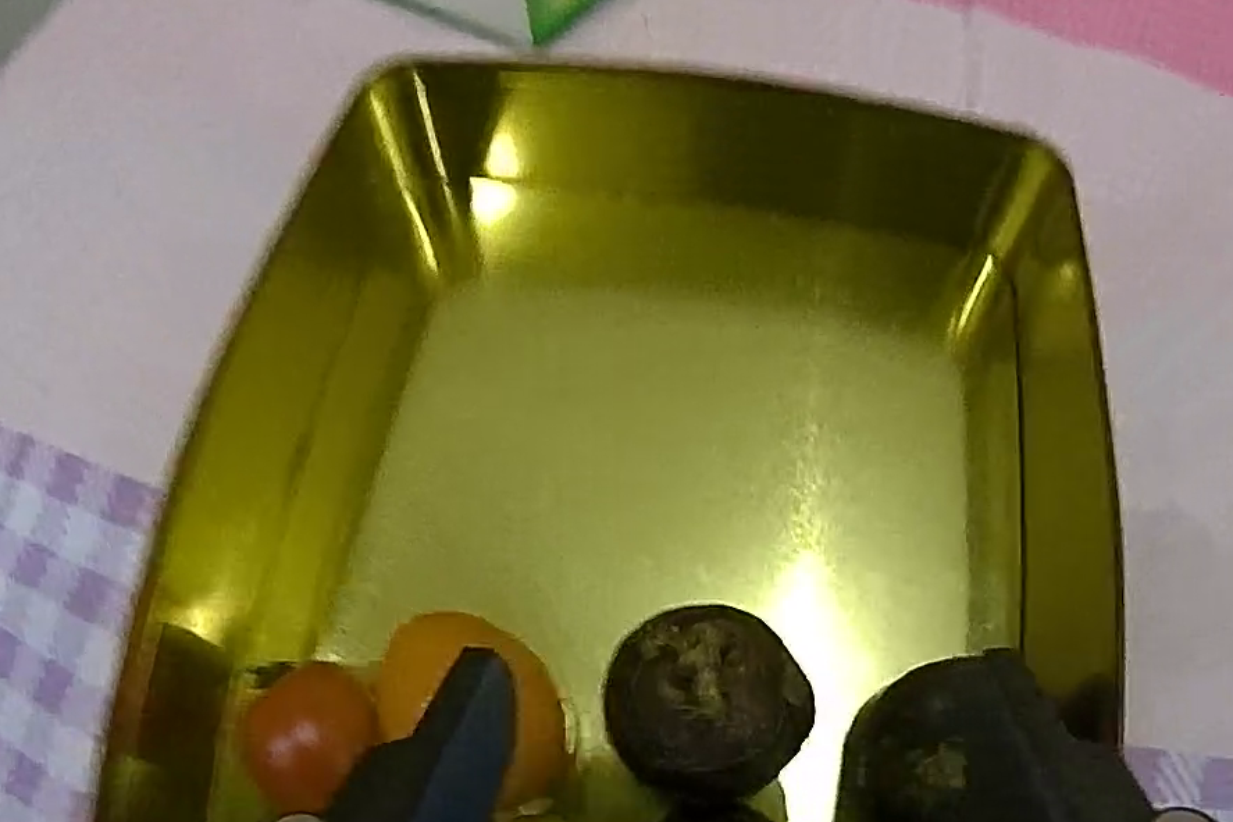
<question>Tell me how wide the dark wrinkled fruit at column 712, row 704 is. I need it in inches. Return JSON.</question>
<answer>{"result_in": 1.5}</answer>
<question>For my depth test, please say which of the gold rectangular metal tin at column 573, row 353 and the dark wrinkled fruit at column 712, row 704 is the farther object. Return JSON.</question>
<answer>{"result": "gold rectangular metal tin"}</answer>
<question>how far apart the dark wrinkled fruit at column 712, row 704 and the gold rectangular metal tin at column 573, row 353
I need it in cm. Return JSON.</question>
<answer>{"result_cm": 9.8}</answer>
